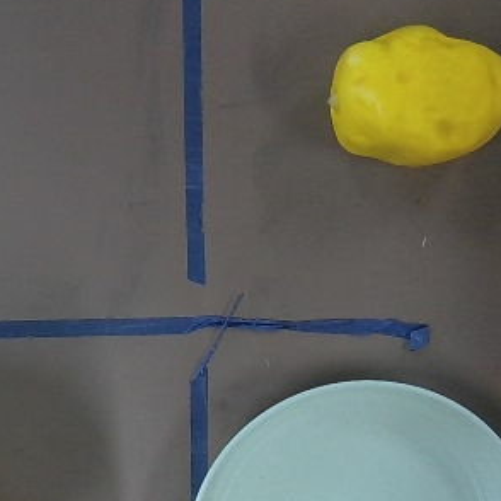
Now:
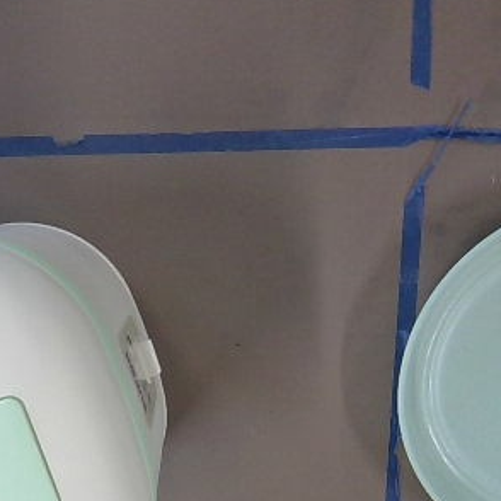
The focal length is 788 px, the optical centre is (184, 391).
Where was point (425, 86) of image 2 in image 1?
[201, 282]
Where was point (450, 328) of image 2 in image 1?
[234, 496]
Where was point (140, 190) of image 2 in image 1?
out of view
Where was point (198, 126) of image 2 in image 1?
[0, 316]
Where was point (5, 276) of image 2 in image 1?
out of view
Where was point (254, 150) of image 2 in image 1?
[52, 337]
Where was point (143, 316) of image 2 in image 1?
out of view
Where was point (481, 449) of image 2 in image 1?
out of view
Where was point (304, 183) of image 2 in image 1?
[98, 365]
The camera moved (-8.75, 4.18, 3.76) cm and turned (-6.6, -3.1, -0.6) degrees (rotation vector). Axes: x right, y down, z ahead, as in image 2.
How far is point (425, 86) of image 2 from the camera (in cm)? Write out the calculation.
Same point in image 1: (201, 282)
Lens distortion: small
Corrected for the turn = (201, 282) rotated by (6.6, 3.1, 0.6) degrees = (246, 188)
Parallax in x = 246 - 425 = -179 px
Pixels from centre = 246 - 184 = 62 px
Depth = (focal length * move right - pixels from centre * move ahead) / parallax = (788 * (-8.75) - 62 * 3.76) / (-179) = (-6895 - 233.12) / (-179) = -7128.12 / (-179) = 39.8 cm
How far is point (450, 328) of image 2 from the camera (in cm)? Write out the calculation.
Same point in image 1: (234, 496)
Lens distortion: small
Corrected for the turn = (234, 496) rotated by (6.6, 3.1, 0.6) degrees = (276, 406)
Parallax in x = 276 - 450 = -174 px
Pixels from centre = 276 - 184 = 92 px
Depth = (focal length * move right - pixels from centre * move ahead) / parallax = (788 * (-8.75) - 92 * 3.76) / (-174) = (-6895 - 345.92) / (-174) = -7240.92 / (-174) = 41.6 cm
